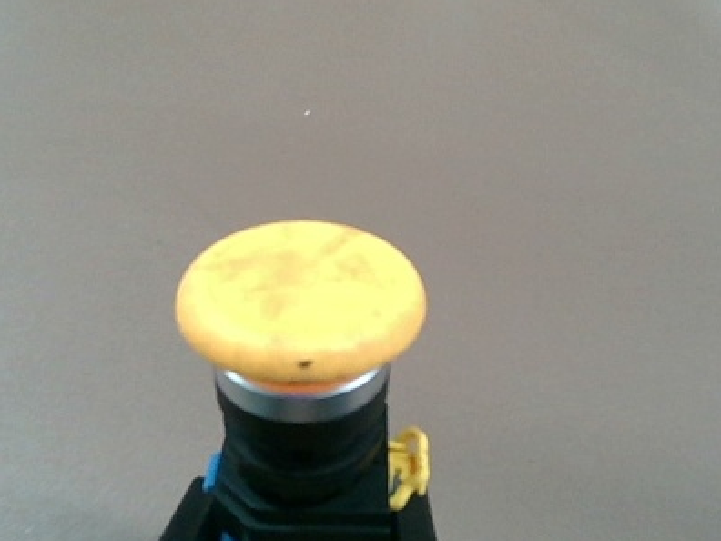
Set the gripper width for the orange-capped push-button near (x=292, y=303): how wide is it?
A. 2.5 inches B. 1.4 inches
-> B. 1.4 inches
How far away from the viewer does the orange-capped push-button near (x=292, y=303) sit?
A. 2.3 inches B. 4.0 inches
-> B. 4.0 inches
